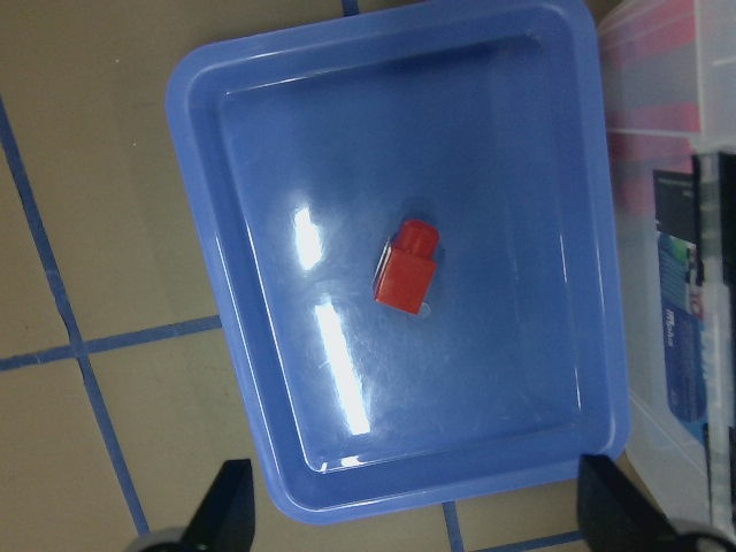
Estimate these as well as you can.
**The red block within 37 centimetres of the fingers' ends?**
Yes.

